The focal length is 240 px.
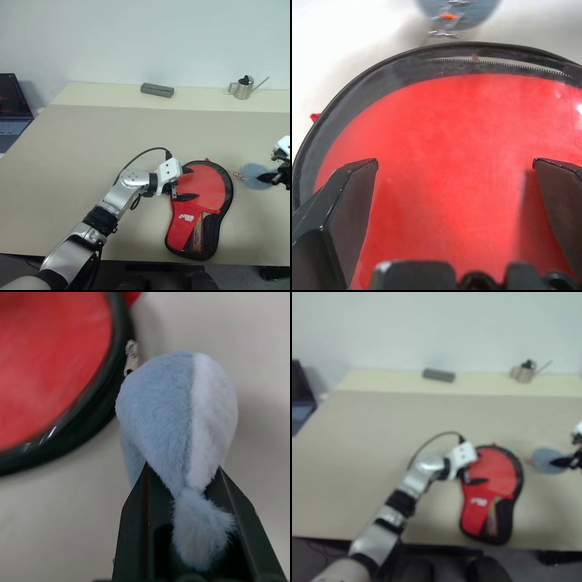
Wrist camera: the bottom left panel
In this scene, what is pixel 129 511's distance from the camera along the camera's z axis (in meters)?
0.063

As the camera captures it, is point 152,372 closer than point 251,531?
No

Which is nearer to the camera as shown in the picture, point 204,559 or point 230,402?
point 204,559

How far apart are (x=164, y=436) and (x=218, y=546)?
0.031 meters

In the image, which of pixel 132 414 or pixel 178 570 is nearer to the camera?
pixel 178 570

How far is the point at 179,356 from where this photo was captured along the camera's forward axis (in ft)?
0.270

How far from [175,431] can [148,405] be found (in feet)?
0.044

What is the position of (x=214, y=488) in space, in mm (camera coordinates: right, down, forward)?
(18, 14, 63)

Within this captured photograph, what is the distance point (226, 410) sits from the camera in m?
0.075

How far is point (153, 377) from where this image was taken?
79 millimetres

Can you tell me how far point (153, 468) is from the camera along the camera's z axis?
0.218 ft

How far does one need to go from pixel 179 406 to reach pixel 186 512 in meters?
0.029

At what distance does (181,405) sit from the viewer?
6.9 centimetres

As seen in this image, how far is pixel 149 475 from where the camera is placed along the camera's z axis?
67 millimetres

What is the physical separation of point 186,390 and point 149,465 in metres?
0.025

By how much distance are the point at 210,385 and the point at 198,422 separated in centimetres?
1.5

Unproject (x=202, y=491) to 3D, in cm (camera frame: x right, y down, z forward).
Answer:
(1.5, 1.4, 6.2)

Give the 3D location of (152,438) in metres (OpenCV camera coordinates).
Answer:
(0.002, 0.000, 0.069)

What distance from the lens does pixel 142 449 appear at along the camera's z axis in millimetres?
71

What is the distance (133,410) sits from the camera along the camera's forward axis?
7.7 cm
